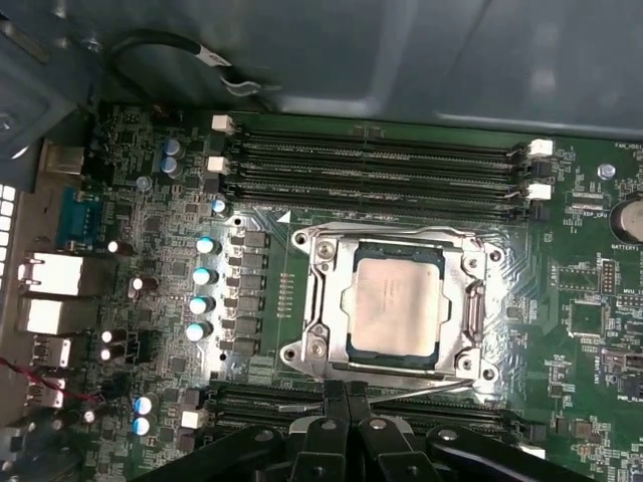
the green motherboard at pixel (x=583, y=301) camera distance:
188 millimetres.
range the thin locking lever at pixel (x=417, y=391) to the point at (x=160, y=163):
168 millimetres.
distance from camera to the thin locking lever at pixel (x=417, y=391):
185 millimetres.
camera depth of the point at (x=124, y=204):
200 millimetres.
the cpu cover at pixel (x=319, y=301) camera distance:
187 millimetres.
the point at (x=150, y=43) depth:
146 millimetres.
